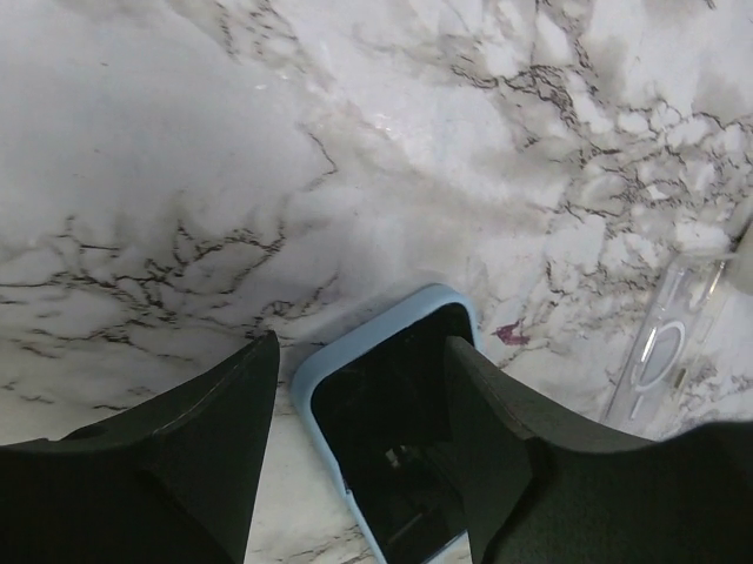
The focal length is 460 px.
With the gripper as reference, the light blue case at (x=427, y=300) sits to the right.
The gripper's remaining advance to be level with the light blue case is 2.4 cm.
